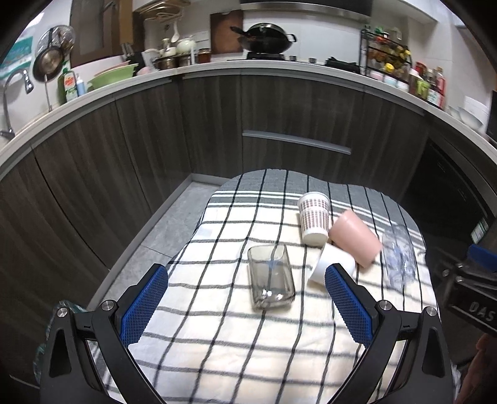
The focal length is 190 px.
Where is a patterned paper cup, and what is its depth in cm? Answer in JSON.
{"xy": [314, 222], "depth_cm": 34.5}
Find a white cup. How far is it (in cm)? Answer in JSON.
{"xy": [335, 254], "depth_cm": 27.5}
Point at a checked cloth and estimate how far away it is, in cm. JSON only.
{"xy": [217, 326], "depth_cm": 25.2}
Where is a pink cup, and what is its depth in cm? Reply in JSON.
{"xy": [356, 238], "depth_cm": 30.9}
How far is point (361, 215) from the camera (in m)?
0.42
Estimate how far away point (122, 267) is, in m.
0.81
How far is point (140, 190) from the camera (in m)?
0.85
